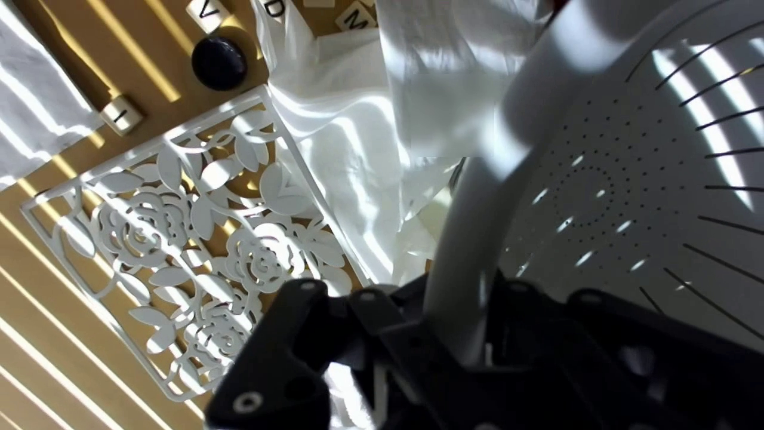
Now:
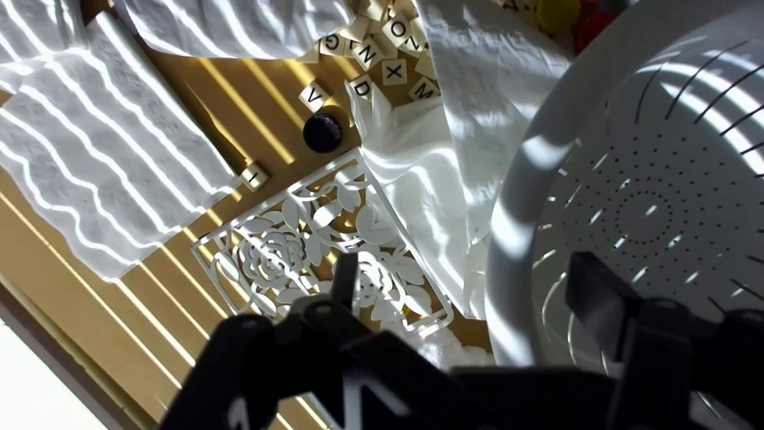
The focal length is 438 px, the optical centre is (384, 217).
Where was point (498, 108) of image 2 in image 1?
[449, 45]
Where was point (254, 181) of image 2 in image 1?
[122, 122]
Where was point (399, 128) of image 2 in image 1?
[321, 64]
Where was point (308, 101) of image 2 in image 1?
[199, 17]
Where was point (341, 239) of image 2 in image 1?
[242, 205]
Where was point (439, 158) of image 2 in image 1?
[370, 109]
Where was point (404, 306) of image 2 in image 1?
hidden
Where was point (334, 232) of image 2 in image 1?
[233, 195]
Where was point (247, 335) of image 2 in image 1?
on the gripper
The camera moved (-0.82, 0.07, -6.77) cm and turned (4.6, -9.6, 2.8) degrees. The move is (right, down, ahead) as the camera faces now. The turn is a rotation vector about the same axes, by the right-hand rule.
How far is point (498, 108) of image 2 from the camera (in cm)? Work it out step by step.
Match in image 1: (449, 45)
Lens distortion: small
Corrected for the turn = (449, 45) rotated by (-4.6, 9.6, -2.8) degrees = (516, 74)
Disparity in y = 74 - 108 = -34 px
Pixels from centre = 74 - 217 = -143 px
Depth = (focal length * move down - pixels from centre * move ahead) / disparity = (438 * 0.07 - (-143) * (-6.77)) / (-34) = (30.66 - 968.11) / (-34) = -937.45 / (-34) = 27.6 cm
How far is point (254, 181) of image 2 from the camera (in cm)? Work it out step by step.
Match in image 1: (122, 122)
Lens distortion: small
Corrected for the turn = (122, 122) rotated by (-4.6, 9.6, -2.8) degrees = (213, 174)
Disparity in x = 213 - 254 = -41 px
Pixels from centre = 213 - 384 = -171 px
Depth = (focal length * move right - pixels from centre * move ahead) / disparity = (438 * (-0.82) - (-171) * (-6.77)) / (-41) = (-359.16 - 1157.67) / (-41) = -1516.83 / (-41) = 37.0 cm
